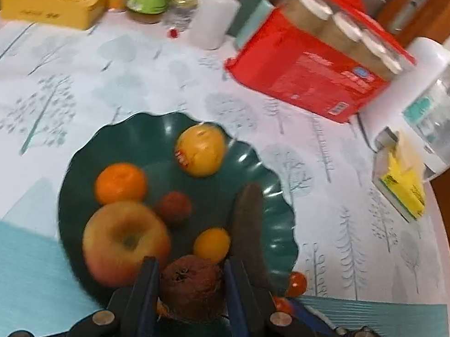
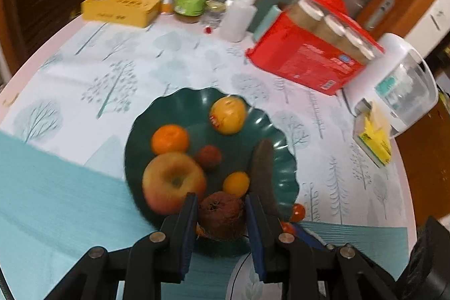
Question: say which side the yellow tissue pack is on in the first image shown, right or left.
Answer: left

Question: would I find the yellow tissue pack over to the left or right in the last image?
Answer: left

